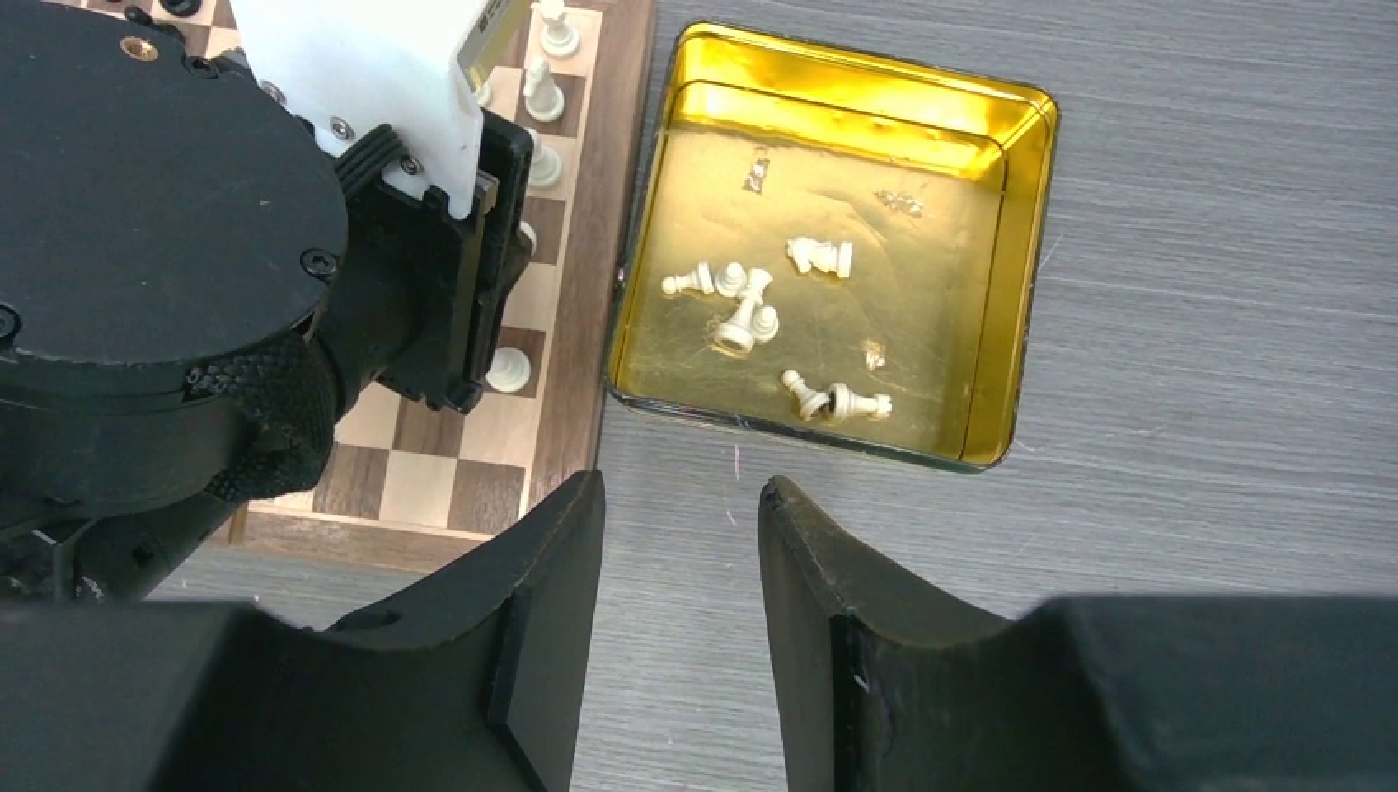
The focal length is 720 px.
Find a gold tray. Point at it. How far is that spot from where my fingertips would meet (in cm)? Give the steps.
Where the fingertips would meet: pixel (675, 491), depth ≈ 14.9 cm
Gold tray: pixel (905, 147), depth ≈ 35.2 cm
Ahead = object depth − fingertip depth = 35.2 − 14.9 = 20.3 cm
Right of the fingertips ≈ 11.0 cm
Down from the fingertips ≈ -14.5 cm
Straight-line distance = √(ahead² + right² + down²) = √(20.3² + 11.0² + (-14.5)²) = 27.3 cm
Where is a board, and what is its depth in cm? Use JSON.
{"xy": [434, 479], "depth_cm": 31.1}
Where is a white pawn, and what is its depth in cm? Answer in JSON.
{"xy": [813, 400], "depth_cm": 32.5}
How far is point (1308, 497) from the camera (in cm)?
34.4
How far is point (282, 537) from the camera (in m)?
0.307
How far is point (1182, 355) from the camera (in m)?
0.350
